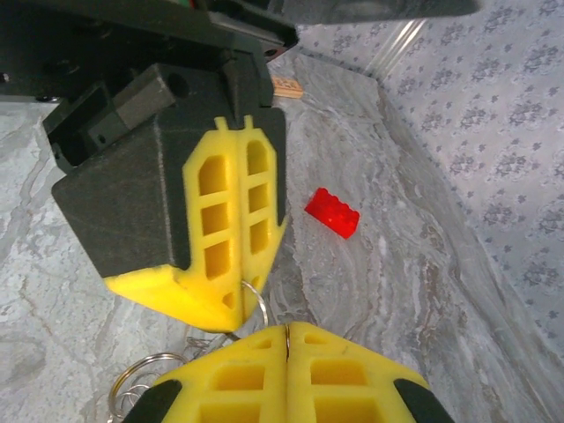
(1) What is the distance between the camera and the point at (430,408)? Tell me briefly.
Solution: 5.4 cm from the camera.
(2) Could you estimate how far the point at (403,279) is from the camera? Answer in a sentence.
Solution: It's about 42.7 cm away.
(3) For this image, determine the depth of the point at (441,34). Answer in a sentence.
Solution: I'd say 70.3 cm.
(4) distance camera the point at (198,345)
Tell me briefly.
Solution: Roughly 26.0 cm from the viewpoint.
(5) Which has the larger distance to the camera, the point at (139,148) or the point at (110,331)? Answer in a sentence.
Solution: My answer is the point at (110,331).
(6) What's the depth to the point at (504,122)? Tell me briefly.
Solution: Maybe 59.5 cm.
